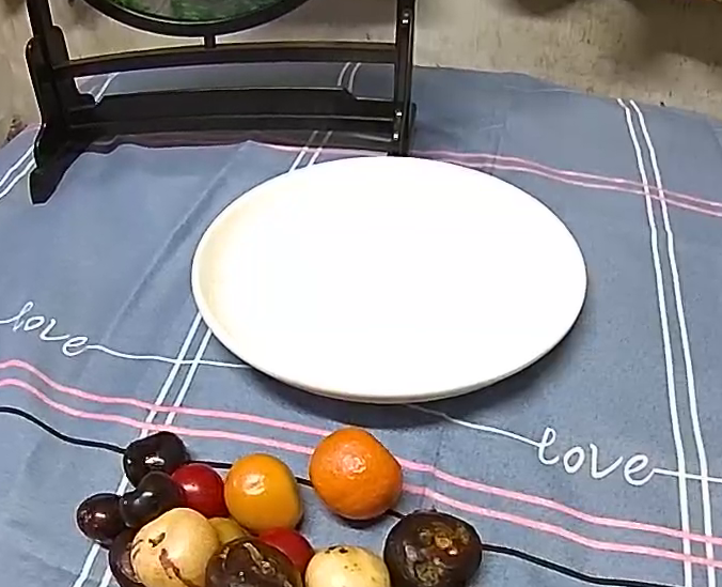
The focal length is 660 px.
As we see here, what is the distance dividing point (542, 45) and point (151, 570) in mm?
1116

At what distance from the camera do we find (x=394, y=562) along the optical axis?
0.277 metres

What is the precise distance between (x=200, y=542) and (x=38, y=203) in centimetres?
43.3

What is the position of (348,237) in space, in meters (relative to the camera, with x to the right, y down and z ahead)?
(-0.009, -0.041, 0.485)

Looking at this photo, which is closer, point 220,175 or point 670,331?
point 670,331

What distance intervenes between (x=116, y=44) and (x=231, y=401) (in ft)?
3.853

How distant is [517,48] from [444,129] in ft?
2.065

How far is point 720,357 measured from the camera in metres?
0.383

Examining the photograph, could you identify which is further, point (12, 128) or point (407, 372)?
point (12, 128)

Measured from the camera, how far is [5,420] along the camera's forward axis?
364 millimetres

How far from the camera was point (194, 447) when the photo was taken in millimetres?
352

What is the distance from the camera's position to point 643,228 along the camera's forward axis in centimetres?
48.5

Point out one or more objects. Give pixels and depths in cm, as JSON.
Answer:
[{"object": "white plate", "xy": [391, 282], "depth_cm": 44.7}]

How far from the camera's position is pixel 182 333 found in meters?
0.424

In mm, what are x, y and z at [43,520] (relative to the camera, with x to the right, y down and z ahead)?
(-177, 115, 315)

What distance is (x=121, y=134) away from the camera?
616 mm

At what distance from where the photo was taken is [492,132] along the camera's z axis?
608 millimetres

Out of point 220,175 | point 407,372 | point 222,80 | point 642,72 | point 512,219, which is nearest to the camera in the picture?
point 407,372
